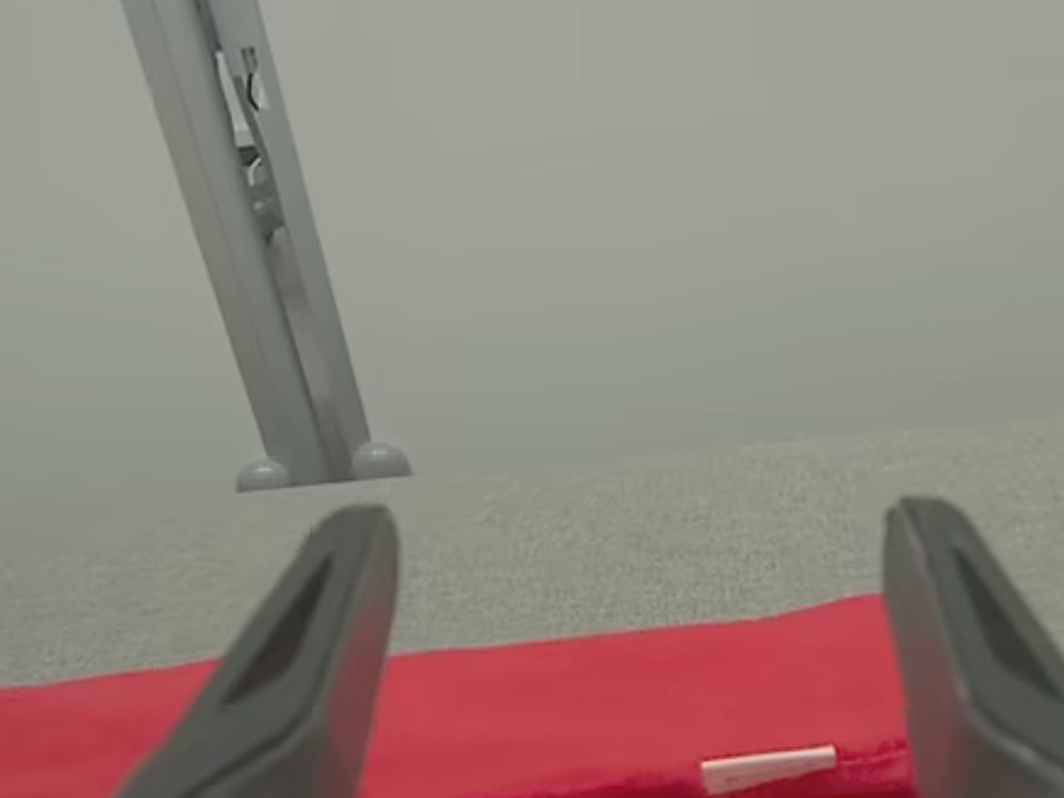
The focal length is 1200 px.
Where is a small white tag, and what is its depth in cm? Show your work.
Position in the image: (728, 772)
Endpoints: (704, 778), (835, 761)
Span in the image = sqrt((835 - 704)**2 + (778 - 761)**2) = 132 px
Actual span ~ 2.6 cm
Depth = focal length * actual span / span in the image = 1200 * 2.6 / 132 = 23.6 cm
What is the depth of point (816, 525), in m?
0.394
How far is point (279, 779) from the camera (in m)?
0.079
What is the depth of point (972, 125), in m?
0.680
